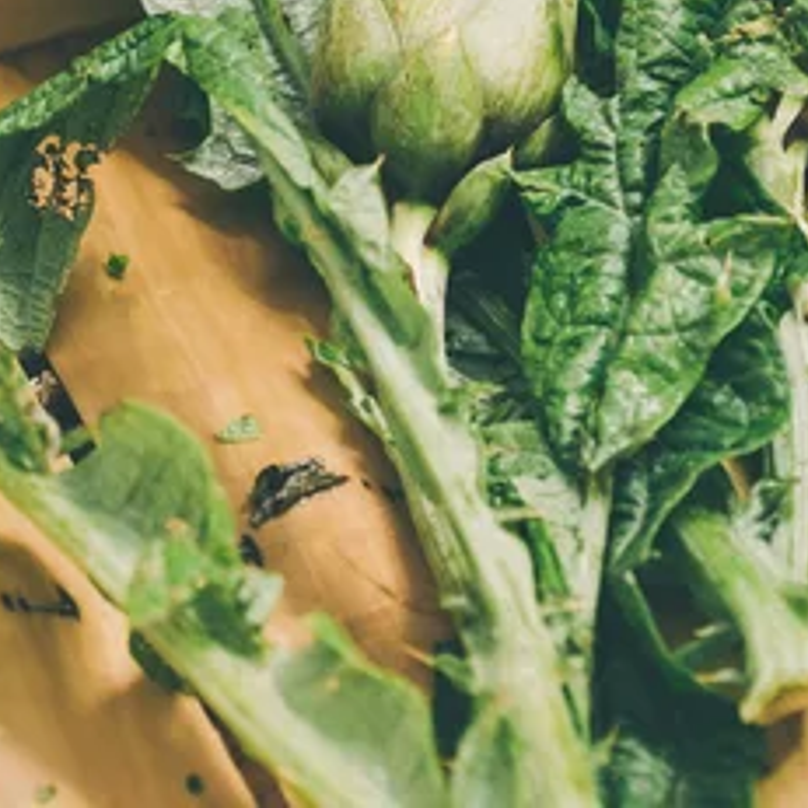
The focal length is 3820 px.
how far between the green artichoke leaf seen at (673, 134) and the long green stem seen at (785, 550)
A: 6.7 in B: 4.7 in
B
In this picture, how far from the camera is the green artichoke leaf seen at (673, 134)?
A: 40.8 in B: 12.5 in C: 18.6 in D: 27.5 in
A
